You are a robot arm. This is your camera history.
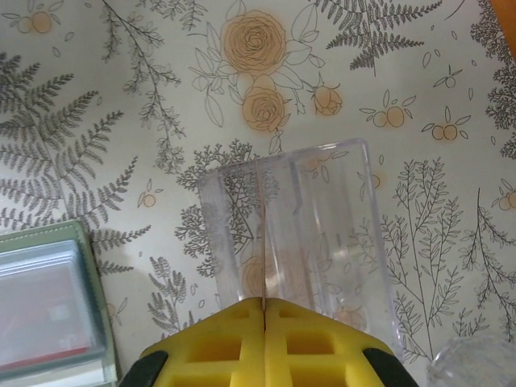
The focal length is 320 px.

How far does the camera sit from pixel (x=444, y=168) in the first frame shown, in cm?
approx. 19.9 cm
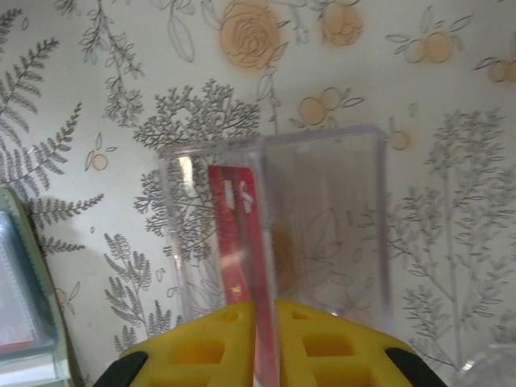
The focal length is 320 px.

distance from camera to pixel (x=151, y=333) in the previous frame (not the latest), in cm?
approx. 19.7 cm
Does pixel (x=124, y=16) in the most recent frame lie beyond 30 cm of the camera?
no
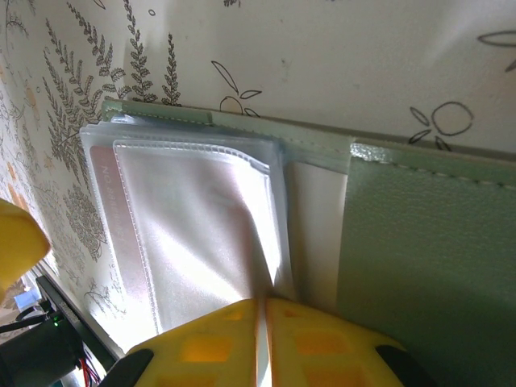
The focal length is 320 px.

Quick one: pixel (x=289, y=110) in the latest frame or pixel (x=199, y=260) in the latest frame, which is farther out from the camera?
pixel (x=199, y=260) in the latest frame
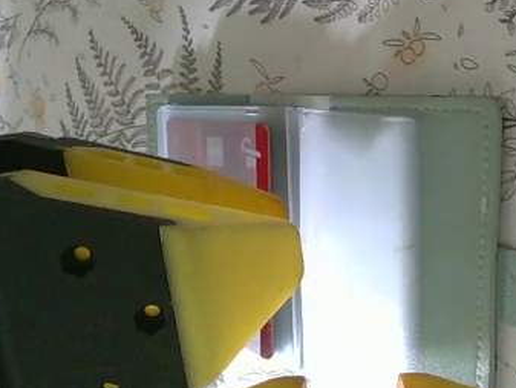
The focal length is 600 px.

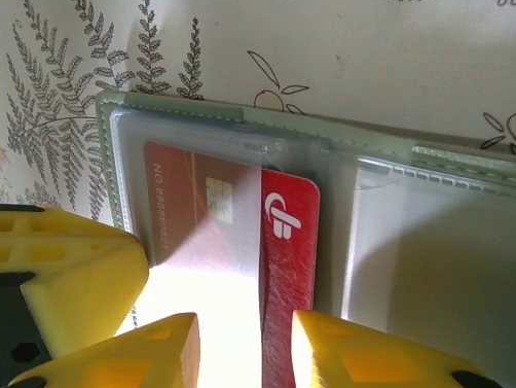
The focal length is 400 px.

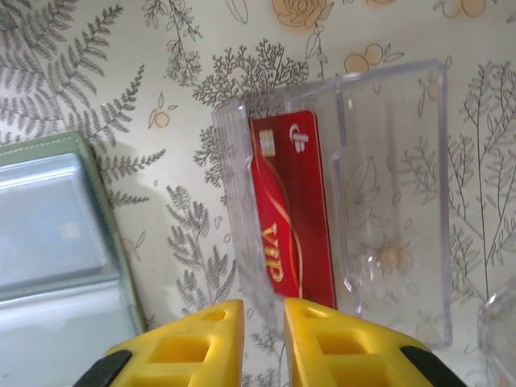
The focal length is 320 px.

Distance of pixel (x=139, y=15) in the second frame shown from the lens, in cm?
approx. 13.9 cm
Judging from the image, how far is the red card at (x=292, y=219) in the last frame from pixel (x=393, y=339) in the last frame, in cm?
approx. 7.4 cm
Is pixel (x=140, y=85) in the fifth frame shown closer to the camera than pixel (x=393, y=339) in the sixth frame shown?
no
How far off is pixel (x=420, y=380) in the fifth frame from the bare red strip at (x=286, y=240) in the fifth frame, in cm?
approx. 3.8 cm
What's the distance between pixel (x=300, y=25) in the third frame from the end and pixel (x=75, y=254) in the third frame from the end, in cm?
approx. 11.9 cm
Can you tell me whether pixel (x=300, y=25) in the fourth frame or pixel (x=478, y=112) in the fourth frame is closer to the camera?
pixel (x=478, y=112) in the fourth frame
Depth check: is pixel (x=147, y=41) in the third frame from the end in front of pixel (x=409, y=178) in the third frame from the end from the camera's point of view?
no
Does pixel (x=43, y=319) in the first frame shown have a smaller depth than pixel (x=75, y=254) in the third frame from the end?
no
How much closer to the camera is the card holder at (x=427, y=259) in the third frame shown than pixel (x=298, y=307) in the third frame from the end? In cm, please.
15.7 cm
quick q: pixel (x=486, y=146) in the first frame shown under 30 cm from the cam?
yes
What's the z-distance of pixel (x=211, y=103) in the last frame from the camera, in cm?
approx. 16.1 cm
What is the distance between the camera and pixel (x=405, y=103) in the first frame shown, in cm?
approx. 19.7 cm
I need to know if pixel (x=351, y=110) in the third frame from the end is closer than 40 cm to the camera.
yes
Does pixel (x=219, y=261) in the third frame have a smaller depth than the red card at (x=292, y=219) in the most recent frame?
yes
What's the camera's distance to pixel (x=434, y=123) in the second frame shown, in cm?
approx. 14.2 cm
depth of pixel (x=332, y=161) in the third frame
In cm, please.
approx. 6.7 cm
